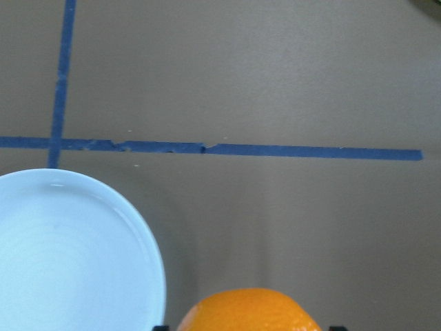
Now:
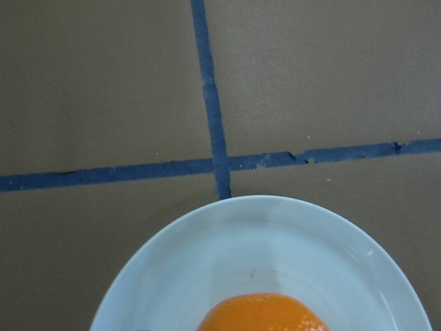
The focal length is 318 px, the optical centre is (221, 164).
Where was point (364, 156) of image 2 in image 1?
[171, 151]
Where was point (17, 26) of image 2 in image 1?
out of view
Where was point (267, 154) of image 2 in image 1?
[93, 140]
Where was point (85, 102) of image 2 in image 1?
out of view
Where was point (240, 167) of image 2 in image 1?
[70, 147]
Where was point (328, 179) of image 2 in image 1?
[136, 165]
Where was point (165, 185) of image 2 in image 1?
[10, 153]
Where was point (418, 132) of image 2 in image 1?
[225, 137]
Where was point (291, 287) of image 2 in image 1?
[83, 240]
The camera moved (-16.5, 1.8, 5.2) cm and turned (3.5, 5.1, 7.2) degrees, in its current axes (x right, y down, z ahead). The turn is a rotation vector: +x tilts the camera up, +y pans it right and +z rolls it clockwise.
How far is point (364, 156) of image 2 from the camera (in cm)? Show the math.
Match in image 1: (171, 151)
Lens distortion: small
Without the rotation = (171, 151) rotated by (-3.5, -5.1, -7.2) degrees = (142, 179)
Parallax in x = 142 - 364 = -222 px
Pixels from centre = 142 - 221 = -79 px
Depth = (focal length * move right - pixels from centre * move ahead) / parallax = (318 * (-16.5) - (-79) * 5.2) / (-222) = (-5247 - (-410.8)) / (-222) = -4836.2 / (-222) = 21.8 cm
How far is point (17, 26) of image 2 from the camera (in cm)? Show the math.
Match in image 1: out of view, so can't triangulate
Estimated depth ≈ 21.6 cm
